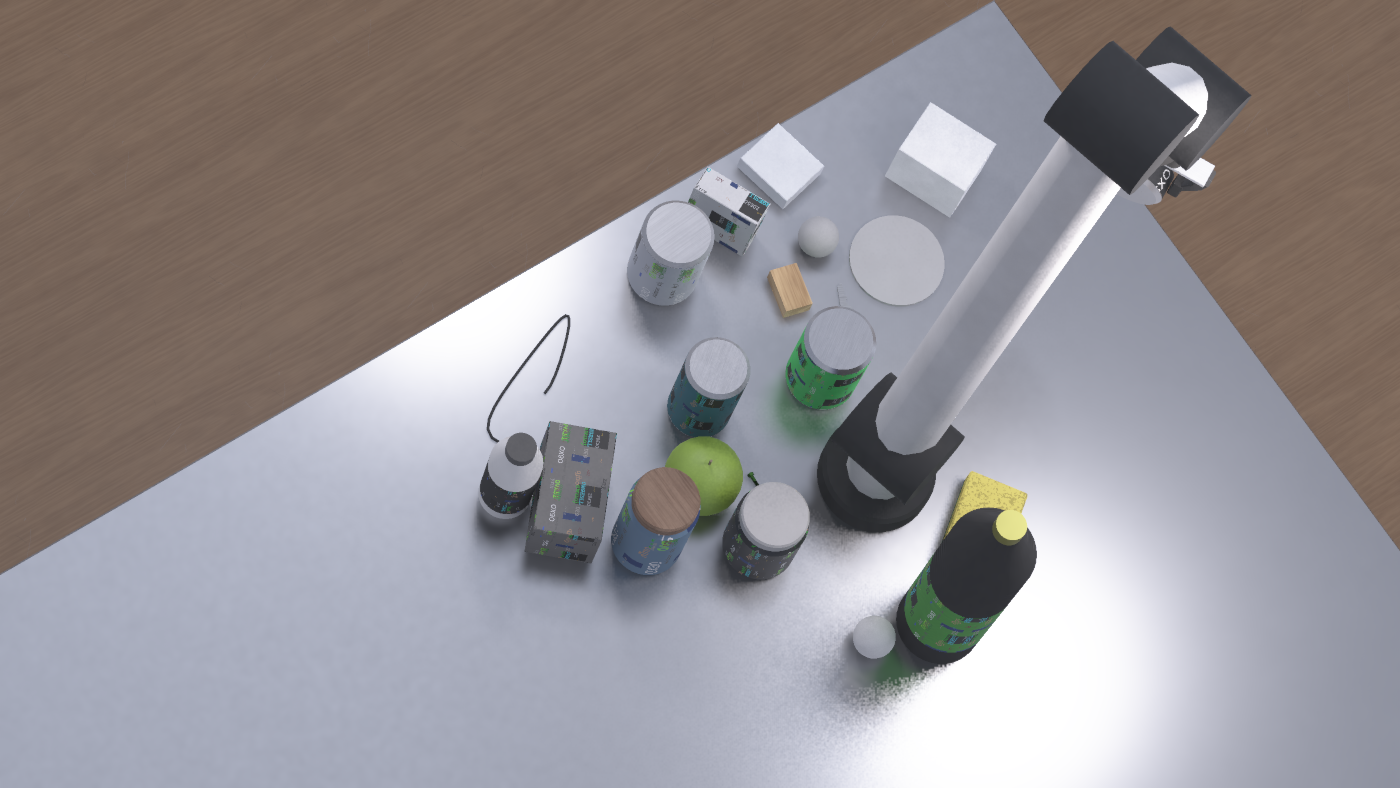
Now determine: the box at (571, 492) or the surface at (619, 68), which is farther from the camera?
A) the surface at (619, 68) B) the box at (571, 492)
A
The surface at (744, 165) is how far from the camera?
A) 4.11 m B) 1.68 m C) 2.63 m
A
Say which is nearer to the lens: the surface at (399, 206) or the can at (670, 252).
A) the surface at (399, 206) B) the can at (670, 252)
B
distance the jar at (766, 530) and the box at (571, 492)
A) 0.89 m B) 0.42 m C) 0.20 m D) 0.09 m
C
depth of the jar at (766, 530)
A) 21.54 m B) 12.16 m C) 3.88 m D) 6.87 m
C
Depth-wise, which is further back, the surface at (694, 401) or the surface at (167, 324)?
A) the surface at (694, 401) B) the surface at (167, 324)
B
